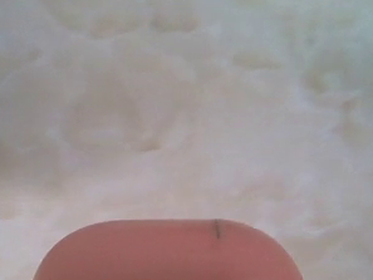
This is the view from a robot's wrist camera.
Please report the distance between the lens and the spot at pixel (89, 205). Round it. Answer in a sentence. Looking through the camera, the spot at pixel (89, 205) is about 7 inches away.
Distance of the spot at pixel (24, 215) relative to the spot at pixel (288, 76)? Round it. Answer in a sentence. The segment joining the spot at pixel (288, 76) and the spot at pixel (24, 215) has a length of 5 inches.
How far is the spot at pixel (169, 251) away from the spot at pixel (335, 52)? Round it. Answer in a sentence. Measured point to point, the spot at pixel (169, 251) and the spot at pixel (335, 52) are 7 inches apart.
